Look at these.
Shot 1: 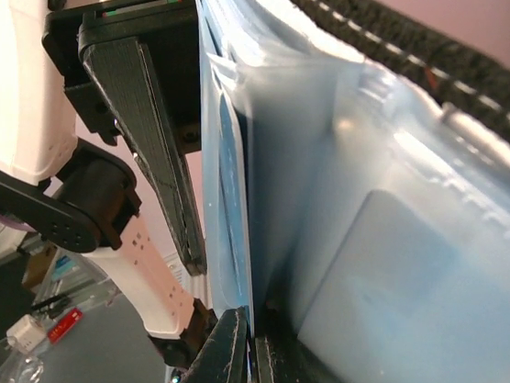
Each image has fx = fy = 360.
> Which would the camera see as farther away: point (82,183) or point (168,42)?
point (82,183)
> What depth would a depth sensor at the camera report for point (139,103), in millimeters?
116 mm
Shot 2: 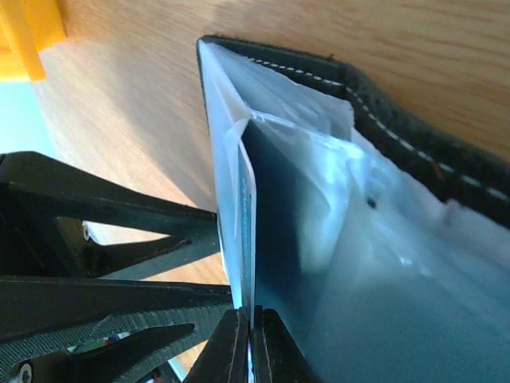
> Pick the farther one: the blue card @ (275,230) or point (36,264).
point (36,264)
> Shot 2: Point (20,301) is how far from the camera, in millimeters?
86 mm
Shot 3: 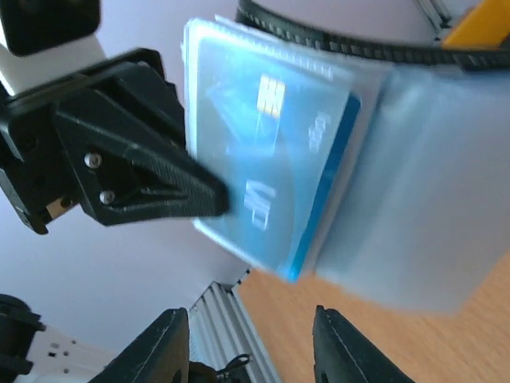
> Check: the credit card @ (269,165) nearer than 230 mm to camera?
yep
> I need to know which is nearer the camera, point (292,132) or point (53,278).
point (292,132)
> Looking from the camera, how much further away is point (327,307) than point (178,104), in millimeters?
390 mm
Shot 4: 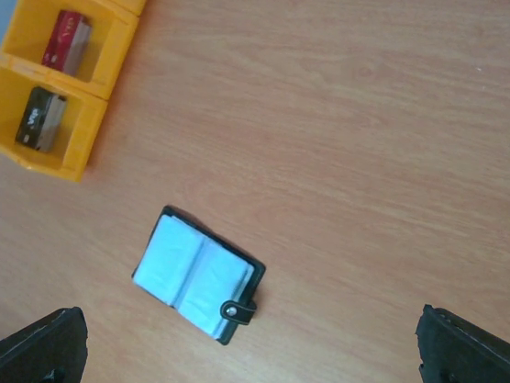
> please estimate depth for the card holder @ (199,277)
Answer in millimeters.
419 mm
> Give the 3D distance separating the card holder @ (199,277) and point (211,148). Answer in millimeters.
156 mm
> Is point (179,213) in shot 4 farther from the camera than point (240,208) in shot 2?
yep
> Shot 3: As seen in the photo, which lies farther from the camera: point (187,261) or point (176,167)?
point (187,261)
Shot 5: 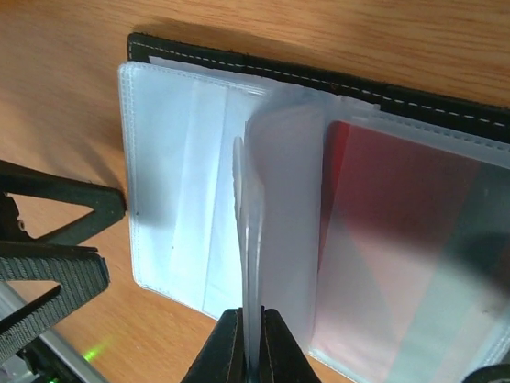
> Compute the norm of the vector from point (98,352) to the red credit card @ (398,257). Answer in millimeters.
300 mm
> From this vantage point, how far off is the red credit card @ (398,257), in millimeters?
99 mm
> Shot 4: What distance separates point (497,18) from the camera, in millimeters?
345 mm
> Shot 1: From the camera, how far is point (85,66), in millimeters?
117 mm
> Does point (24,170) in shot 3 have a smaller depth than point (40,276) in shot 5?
nope
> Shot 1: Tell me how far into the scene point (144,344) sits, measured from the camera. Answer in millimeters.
696 mm
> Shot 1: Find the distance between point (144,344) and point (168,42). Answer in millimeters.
695 mm
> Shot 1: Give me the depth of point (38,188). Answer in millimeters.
321 mm
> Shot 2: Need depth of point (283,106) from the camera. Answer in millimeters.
75 mm
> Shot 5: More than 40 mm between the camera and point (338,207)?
yep
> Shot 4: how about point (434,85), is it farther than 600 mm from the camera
nope
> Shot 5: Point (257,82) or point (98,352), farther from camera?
point (98,352)
